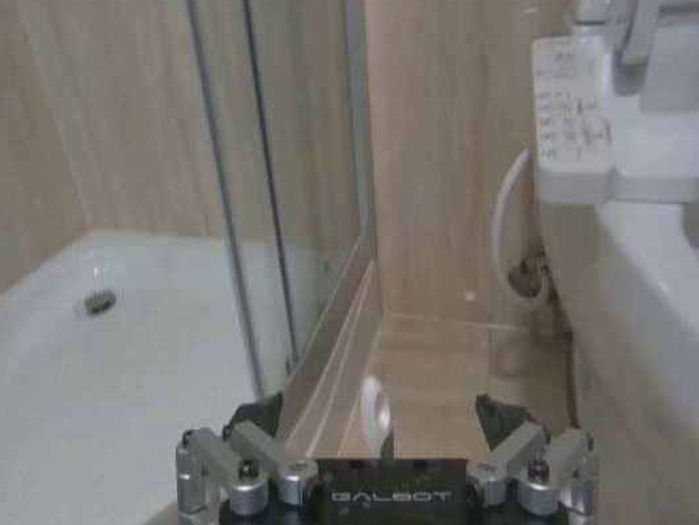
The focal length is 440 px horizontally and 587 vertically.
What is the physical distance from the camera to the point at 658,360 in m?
0.325

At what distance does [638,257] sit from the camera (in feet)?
1.161

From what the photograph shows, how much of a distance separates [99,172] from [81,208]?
9.7 cm

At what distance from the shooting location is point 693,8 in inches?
17.25

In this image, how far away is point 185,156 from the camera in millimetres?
1113

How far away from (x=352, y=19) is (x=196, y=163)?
52.3cm

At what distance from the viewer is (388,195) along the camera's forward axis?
94.9cm

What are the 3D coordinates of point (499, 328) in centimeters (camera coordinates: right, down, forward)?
(35.6, 11.8, 101.2)

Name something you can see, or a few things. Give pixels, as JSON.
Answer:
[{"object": "shower tray", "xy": [53, 348]}]

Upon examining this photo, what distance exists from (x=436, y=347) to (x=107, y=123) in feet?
3.062

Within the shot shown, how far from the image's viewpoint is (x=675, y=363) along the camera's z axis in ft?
1.010

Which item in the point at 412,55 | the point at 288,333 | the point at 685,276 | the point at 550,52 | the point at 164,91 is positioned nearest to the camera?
the point at 685,276

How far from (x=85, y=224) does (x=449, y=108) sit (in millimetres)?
1011

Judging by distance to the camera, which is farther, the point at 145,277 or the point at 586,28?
the point at 145,277

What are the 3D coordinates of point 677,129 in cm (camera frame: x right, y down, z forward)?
(36.3, -11.0, 46.6)

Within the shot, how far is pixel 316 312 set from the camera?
77.1cm

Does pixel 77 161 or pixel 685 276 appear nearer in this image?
pixel 685 276

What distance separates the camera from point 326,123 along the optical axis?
2.533 ft
